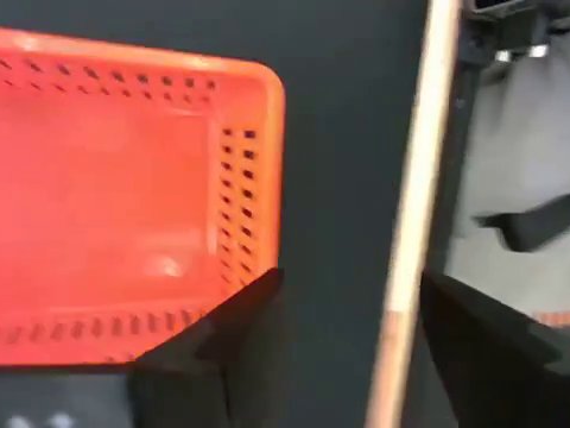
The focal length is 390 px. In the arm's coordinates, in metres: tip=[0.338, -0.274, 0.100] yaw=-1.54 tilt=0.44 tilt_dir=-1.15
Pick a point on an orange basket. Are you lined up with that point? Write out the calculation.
Orange basket: at (108, 152)
Spot straight below the gripper: (266, 225)
Error right in the picture: about -0.067 m
Error up in the picture: about 0.036 m
Picture right, in the arm's axes = (cos(yaw), sin(yaw)) = (cos(-1.54), sin(-1.54)) = (0.031, -1.000)
Picture up, in the arm's axes = (-sin(yaw), cos(yaw)) = (1.000, 0.031)
Move = error right * picture right + error up * picture up = -0.067 * (0.031, -1.000) + 0.036 * (1.000, 0.031) = (0.034, 0.068) m
Goal = tip + move = (0.338, -0.274) + (0.034, 0.068) = (0.372, -0.206) m
Length of the move = sqrt(0.034^2 + 0.068^2) = 0.076 m
Lined up (within 0.02 m)? 0.076 >= 0.02, so no
